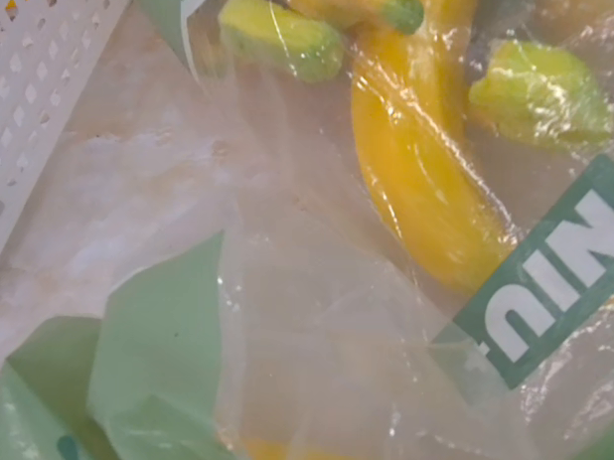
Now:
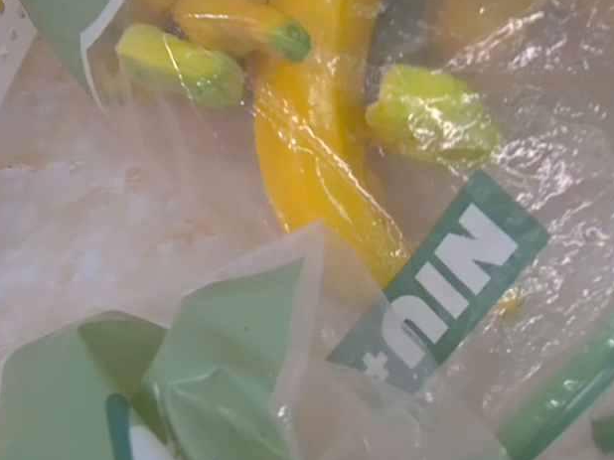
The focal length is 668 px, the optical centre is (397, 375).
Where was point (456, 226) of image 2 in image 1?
[572, 213]
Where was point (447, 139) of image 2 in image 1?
[568, 120]
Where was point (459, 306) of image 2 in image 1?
[569, 298]
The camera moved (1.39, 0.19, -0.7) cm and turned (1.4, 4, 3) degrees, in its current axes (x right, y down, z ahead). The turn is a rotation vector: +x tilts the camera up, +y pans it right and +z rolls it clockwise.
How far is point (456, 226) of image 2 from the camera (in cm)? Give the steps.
Same point in image 1: (572, 213)
Lens distortion: small, but non-square pixels can throw off triangulation
Depth by eye: about 16.6 cm
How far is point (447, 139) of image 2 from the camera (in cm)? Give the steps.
Same point in image 1: (568, 120)
Lens distortion: small, but non-square pixels can throw off triangulation
Depth by eye: about 18.6 cm
